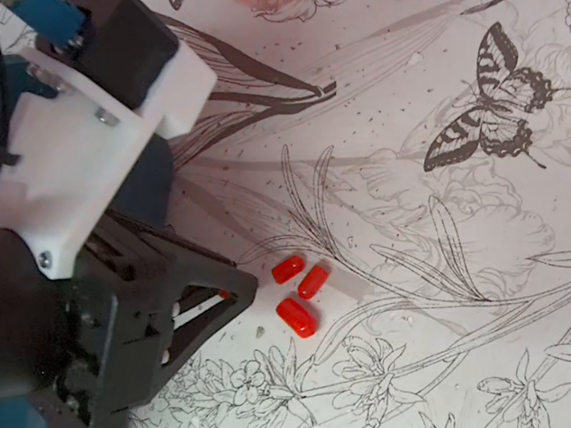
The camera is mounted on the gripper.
point (91, 95) or point (260, 60) in front	Point (91, 95)
distance from camera to point (364, 353)	28.9 cm
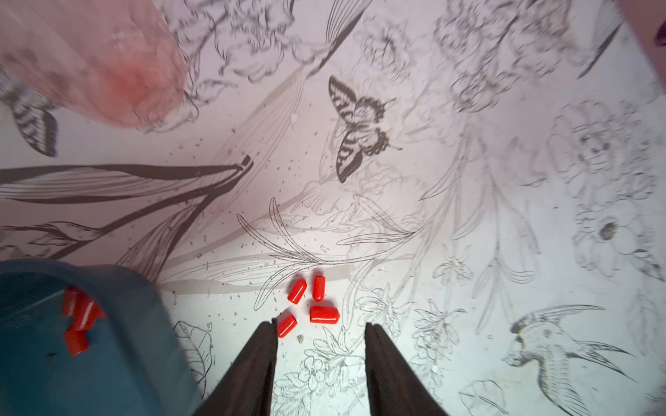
the storage box @ (108, 360) or point (492, 35) in front	The storage box @ (108, 360)
distance from camera to point (408, 314)	19.8 cm
